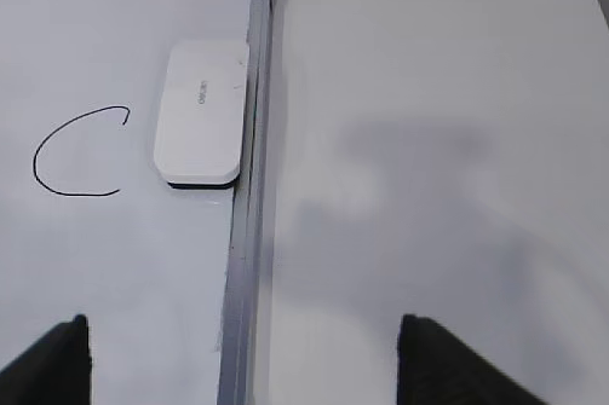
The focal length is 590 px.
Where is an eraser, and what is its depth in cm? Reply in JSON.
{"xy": [204, 114], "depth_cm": 42.0}
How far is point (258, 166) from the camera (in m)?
0.436
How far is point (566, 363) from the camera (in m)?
0.363
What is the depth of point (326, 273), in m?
0.403
